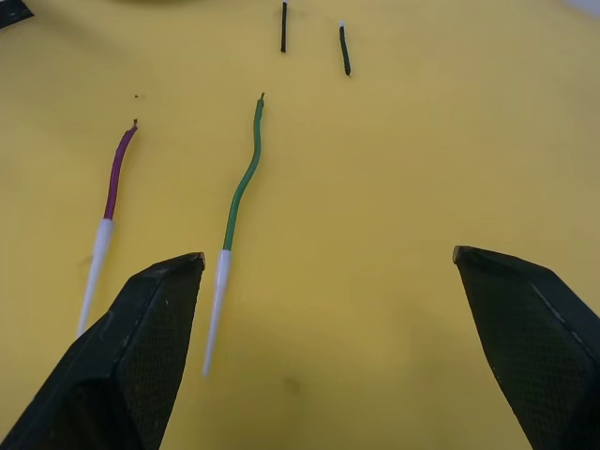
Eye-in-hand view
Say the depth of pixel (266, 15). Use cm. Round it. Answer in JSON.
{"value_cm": 24}
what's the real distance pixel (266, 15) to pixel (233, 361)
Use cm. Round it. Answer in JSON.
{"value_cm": 22}
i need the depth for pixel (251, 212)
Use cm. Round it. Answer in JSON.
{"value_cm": 16}
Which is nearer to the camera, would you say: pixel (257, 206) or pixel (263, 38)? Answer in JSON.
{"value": "pixel (257, 206)"}
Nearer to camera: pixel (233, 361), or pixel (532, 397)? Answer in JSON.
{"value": "pixel (532, 397)"}
